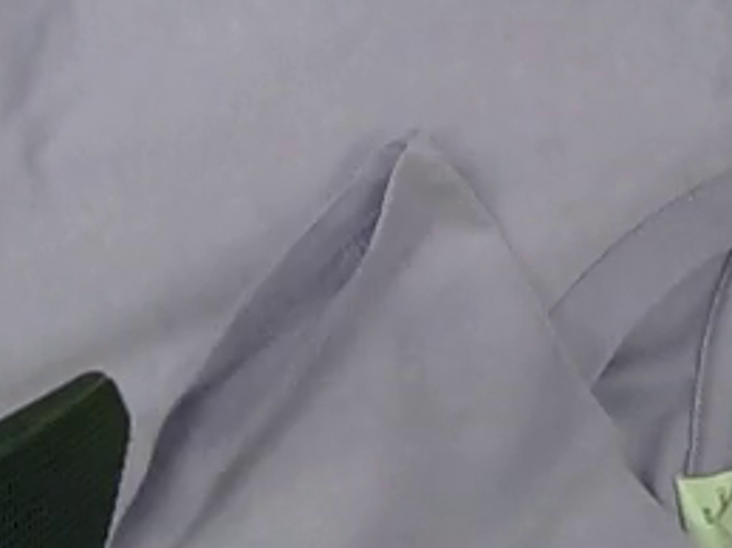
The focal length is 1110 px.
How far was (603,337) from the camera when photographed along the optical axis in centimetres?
28.4

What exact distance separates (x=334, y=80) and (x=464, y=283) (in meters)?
0.063

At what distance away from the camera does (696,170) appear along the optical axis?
28.6 centimetres

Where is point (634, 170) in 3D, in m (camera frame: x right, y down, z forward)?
(0.071, -0.027, 0.287)

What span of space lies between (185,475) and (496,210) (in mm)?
103

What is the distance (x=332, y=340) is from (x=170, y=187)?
0.186ft

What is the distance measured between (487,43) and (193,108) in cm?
7.8

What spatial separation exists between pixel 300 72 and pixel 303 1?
1.9cm

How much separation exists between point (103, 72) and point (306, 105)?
5.3cm

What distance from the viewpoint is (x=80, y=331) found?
28.7 centimetres

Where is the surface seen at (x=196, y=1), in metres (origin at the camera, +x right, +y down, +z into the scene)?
(-0.044, -0.071, 0.294)

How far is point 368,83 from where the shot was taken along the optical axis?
291mm

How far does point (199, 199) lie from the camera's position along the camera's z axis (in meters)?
0.289

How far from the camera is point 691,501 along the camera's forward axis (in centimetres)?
27.8

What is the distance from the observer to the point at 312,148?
29.0cm

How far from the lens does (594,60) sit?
290mm

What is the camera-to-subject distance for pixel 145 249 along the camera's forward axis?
11.34 inches

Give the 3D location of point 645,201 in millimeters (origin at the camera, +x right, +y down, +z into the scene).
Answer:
(74, -19, 287)
